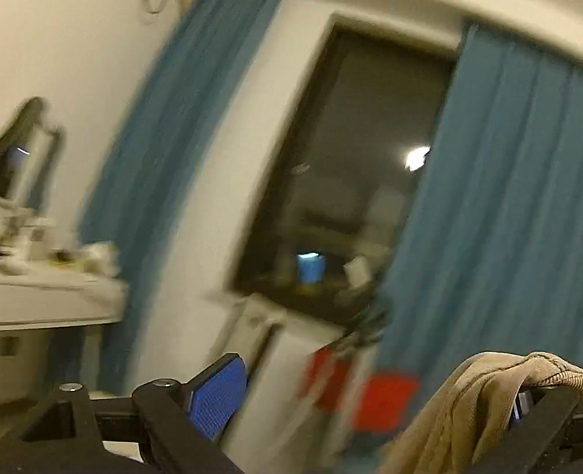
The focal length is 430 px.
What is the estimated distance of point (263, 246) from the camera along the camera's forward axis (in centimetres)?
198.4

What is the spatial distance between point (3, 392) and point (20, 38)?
4.898 ft

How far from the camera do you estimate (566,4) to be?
1.64 m

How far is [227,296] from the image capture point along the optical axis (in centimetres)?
190.9

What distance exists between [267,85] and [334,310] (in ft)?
3.63

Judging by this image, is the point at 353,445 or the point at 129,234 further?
the point at 129,234

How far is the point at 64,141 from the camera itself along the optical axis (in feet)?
5.37

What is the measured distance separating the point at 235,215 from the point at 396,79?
103.4 centimetres

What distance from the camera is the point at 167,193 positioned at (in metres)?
1.91

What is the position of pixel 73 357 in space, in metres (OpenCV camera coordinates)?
(-1.064, 0.546, 1.830)

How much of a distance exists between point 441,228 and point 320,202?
0.58m

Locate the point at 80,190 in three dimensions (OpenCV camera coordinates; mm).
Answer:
(-1008, -230, 1874)

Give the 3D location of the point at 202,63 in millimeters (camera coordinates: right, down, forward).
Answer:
(-456, -849, 1986)

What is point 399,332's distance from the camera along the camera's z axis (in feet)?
5.29

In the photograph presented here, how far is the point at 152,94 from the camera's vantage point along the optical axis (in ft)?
6.41

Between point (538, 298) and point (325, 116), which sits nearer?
point (538, 298)

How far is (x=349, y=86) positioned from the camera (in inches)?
80.77

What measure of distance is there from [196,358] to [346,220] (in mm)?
929

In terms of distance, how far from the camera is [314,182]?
6.583 feet

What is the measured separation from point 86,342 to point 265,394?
0.87m

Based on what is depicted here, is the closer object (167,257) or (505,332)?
(505,332)
